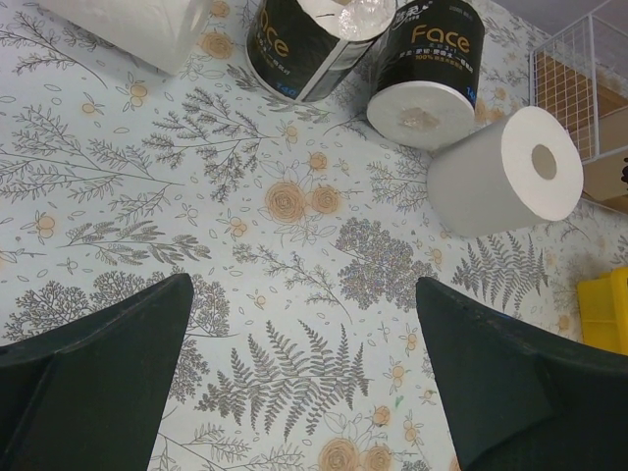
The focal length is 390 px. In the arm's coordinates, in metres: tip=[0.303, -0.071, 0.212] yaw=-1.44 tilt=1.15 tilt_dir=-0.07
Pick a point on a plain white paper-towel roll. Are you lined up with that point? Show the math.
Plain white paper-towel roll: at (511, 176)
Where the gripper would land if lowered straight down: (210, 308)
Gap right in the picture ≈ 0.234 m
Gap up in the picture ≈ 0.115 m
Picture right, in the arm's axes = (cos(yaw), sin(yaw)) = (cos(-1.44), sin(-1.44)) = (0.130, -0.991)
Picture up, in the arm's axes = (-sin(yaw), cos(yaw)) = (0.991, 0.130)
Move = gap right × picture right + gap up × picture up = 0.234 × (0.130, -0.991) + 0.115 × (0.991, 0.130) = (0.144, -0.217) m
Target = tip + move = (0.303, -0.071) + (0.144, -0.217) = (0.447, -0.288) m
Distance to move = √(0.144² + (-0.217)²) = 0.260 m
Lined up (within 0.02 m)? 0.260 ≥ 0.02, so no
